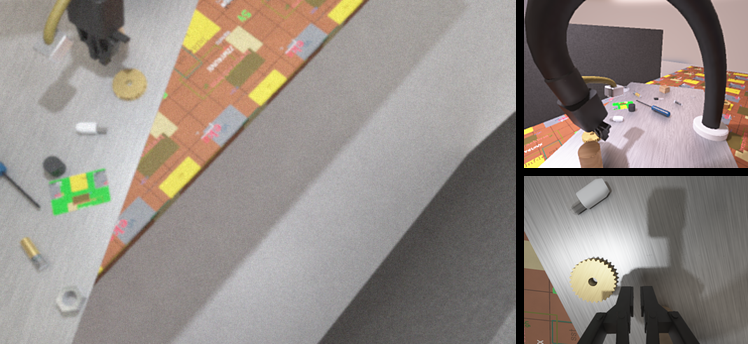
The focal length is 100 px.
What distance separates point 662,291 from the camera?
13.1 cm

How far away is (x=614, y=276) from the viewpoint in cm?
11.5

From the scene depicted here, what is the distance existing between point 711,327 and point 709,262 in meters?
0.096

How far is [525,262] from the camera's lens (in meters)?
0.123

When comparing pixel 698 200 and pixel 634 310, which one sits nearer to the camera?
pixel 698 200

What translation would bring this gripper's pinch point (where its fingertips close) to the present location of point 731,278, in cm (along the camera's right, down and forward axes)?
(12.4, -0.7, 3.3)

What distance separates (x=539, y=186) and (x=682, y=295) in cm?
21.2

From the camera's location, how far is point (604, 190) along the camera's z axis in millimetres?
99

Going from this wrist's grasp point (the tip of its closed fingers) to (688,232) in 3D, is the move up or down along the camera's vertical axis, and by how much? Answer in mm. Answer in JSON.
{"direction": "up", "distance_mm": 64}

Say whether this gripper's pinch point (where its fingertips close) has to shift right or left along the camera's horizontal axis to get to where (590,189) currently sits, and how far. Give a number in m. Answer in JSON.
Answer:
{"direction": "left", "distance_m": 0.045}

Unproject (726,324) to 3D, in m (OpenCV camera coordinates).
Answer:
(0.129, 0.092, 0.142)

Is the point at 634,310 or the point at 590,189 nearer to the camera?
the point at 590,189

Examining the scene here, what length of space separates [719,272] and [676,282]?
0.056 m

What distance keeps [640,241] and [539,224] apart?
11.8 centimetres

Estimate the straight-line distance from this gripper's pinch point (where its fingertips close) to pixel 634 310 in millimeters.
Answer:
54

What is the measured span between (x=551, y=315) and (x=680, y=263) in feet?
0.616

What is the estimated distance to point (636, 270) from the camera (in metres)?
0.126

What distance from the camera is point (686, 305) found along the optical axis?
135 millimetres

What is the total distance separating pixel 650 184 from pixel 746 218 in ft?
0.393

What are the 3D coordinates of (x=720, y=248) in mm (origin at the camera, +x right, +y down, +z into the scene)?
(105, -14, 123)

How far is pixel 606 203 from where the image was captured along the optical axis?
0.111 metres

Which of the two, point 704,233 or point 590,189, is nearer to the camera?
point 590,189

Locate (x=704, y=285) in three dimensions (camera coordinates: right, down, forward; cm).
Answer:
(9.0, 3.4, 13.1)

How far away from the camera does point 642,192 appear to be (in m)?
0.110

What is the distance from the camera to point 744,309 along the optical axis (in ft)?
0.453
